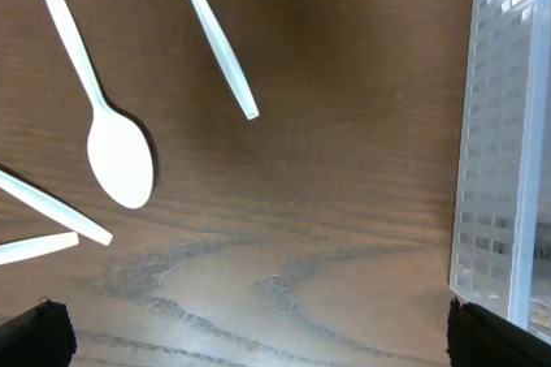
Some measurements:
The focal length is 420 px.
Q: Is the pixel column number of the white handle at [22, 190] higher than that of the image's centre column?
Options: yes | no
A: no
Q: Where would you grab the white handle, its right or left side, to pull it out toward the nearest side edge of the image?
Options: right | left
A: left
